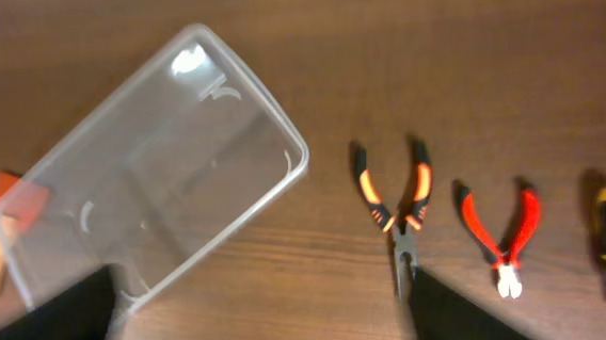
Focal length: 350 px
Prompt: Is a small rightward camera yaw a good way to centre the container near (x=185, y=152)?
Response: no

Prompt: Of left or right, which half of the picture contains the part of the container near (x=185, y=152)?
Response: left

